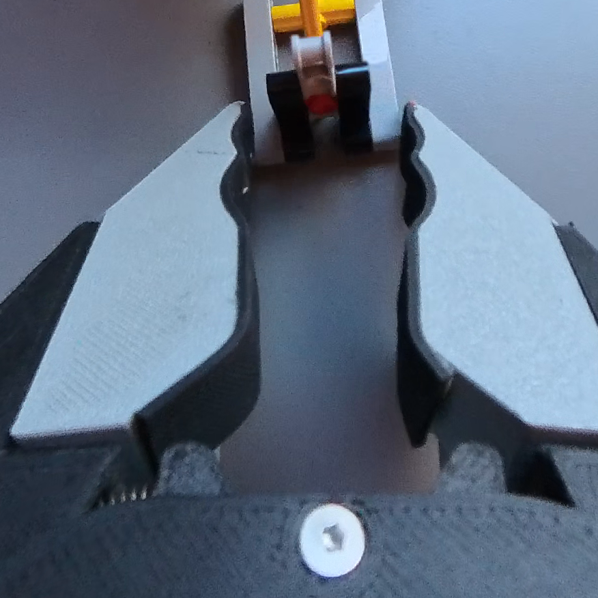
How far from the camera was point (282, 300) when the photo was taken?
15.1 cm

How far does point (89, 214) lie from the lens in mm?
158

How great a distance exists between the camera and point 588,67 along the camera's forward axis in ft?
0.457

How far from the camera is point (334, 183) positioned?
14.9 cm

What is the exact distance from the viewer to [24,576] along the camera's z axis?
0.056 meters

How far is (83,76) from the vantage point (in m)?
0.159

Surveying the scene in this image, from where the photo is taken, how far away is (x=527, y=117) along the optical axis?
5.58 inches

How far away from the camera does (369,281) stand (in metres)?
0.148
